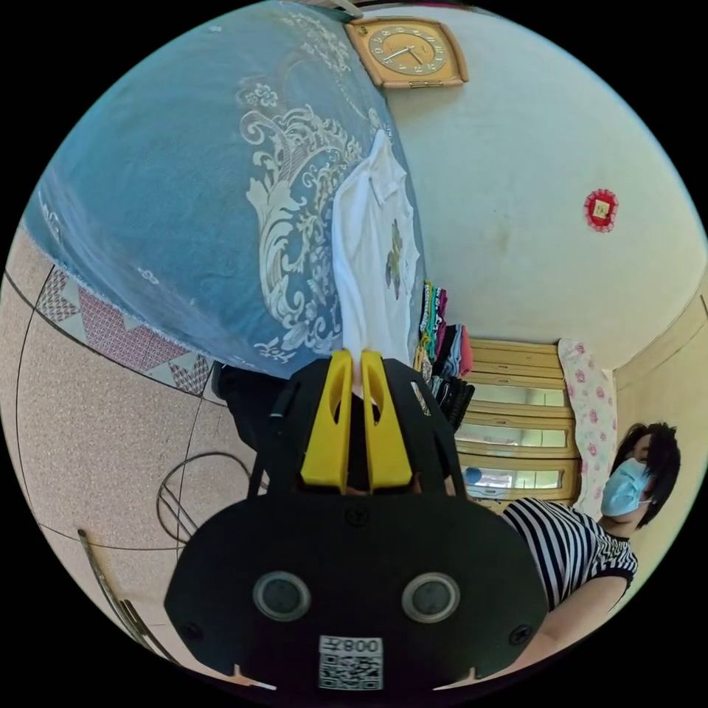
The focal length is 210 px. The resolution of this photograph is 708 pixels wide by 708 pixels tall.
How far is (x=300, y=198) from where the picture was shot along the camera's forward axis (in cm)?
17.8

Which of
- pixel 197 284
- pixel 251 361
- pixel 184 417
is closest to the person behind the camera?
pixel 197 284

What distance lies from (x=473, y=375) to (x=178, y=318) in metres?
1.954

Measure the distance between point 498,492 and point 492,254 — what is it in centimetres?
176.2

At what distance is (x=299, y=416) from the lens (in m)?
0.080

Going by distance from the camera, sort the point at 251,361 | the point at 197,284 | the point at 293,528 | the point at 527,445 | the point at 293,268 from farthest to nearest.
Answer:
the point at 527,445, the point at 251,361, the point at 293,268, the point at 197,284, the point at 293,528

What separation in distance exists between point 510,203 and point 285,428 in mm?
1231

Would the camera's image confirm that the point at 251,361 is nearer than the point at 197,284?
No

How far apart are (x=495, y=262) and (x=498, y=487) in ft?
5.595

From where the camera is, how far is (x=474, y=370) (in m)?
1.683

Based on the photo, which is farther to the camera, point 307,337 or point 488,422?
point 488,422

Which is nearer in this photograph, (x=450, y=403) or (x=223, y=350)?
(x=223, y=350)

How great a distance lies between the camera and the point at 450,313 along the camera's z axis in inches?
63.40

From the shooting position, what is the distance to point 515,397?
1494 mm

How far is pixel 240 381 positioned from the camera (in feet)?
1.449

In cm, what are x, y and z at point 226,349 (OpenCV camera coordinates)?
(-17.9, -1.2, 25.0)

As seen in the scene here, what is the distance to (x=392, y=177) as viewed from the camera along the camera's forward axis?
0.475 metres

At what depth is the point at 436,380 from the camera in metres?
1.336

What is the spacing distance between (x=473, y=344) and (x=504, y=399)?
59.6 centimetres

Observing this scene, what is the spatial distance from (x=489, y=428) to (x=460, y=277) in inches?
49.81

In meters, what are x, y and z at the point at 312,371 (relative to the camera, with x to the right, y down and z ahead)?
(-0.022, 0.006, 0.102)

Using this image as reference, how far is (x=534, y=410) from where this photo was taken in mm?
1362

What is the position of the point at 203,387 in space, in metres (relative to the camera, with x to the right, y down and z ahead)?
(-0.492, 0.092, 0.555)
